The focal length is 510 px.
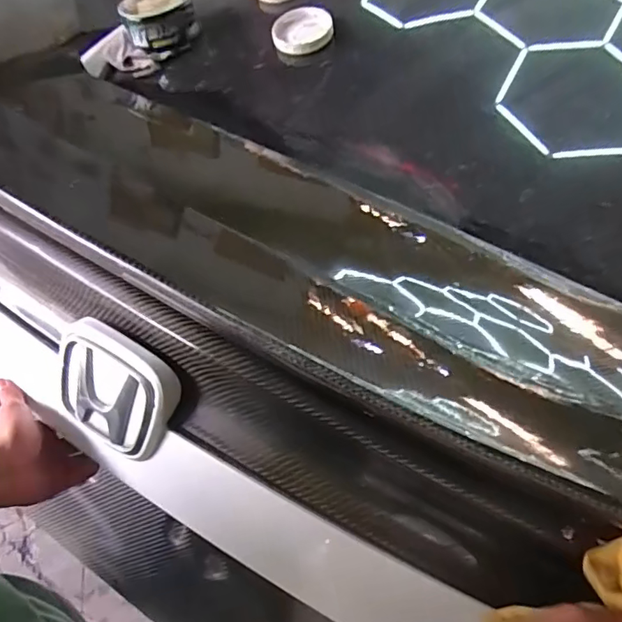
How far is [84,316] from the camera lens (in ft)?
1.552

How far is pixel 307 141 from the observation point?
778mm

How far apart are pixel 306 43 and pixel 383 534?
76.8 centimetres

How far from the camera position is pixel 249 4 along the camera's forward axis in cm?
99.3

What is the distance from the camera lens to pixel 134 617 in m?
1.277

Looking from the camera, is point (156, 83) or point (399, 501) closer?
point (399, 501)

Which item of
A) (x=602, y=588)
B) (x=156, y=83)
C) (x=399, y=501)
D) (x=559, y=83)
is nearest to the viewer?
(x=602, y=588)

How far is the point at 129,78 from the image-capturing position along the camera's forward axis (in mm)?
928

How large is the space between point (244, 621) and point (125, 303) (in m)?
0.358

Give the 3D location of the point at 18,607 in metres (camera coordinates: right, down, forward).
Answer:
(-0.243, 0.249, 0.407)

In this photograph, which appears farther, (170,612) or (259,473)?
(170,612)

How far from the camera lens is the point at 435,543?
1.173ft

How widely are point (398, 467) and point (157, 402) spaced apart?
208 mm

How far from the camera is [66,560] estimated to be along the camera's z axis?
133.0 cm

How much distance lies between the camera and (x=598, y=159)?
158.8 centimetres

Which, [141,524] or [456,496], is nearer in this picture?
[456,496]

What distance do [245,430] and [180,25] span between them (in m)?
0.737

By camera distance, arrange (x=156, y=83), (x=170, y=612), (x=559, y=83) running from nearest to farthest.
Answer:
(x=170, y=612) < (x=156, y=83) < (x=559, y=83)

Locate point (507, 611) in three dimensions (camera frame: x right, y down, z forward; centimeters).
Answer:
(14.3, 22.0, 33.4)

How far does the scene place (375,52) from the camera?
855 mm

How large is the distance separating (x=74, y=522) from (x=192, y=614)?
7.32 inches

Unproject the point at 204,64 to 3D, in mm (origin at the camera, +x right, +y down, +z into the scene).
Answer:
(-171, -392, 917)

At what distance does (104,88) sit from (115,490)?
0.636 meters
